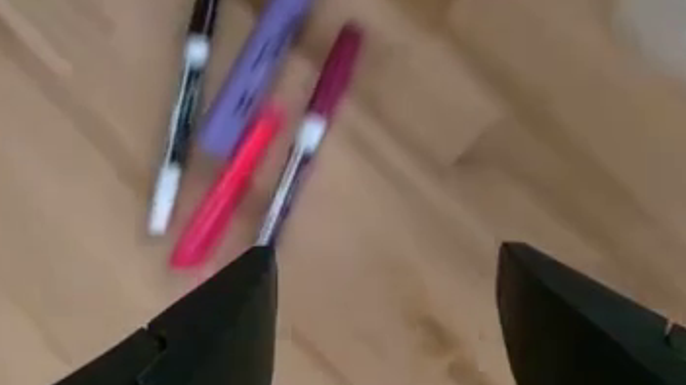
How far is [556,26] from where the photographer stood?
0.906ft

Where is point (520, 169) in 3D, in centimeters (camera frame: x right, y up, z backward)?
(7.7, 1.0, -27.4)

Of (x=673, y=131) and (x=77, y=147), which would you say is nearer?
(x=673, y=131)

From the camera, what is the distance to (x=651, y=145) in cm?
26.7

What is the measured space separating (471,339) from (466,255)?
3.5 centimetres

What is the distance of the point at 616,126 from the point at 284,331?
0.169 metres

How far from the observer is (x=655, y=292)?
26.4 cm

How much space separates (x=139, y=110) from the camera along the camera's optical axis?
300 mm

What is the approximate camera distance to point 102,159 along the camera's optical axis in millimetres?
301

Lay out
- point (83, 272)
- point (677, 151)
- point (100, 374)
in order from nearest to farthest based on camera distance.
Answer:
1. point (100, 374)
2. point (677, 151)
3. point (83, 272)

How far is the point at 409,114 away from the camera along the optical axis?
282mm

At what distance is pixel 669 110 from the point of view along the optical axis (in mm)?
267

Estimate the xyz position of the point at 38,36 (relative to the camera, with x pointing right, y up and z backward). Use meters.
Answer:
(-0.152, 0.078, -0.310)

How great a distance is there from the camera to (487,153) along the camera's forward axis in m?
0.277

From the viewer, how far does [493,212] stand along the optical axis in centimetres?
27.4

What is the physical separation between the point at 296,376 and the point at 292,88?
128mm

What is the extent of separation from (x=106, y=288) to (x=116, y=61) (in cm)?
10.8

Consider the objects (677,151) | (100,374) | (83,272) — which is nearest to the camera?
(100,374)

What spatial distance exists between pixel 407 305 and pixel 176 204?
11.5 centimetres

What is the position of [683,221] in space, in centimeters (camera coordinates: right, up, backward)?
(14.1, -1.2, -26.4)

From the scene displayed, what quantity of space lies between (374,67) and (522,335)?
0.677ft

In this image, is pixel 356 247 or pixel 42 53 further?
pixel 42 53

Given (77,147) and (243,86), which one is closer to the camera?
(243,86)
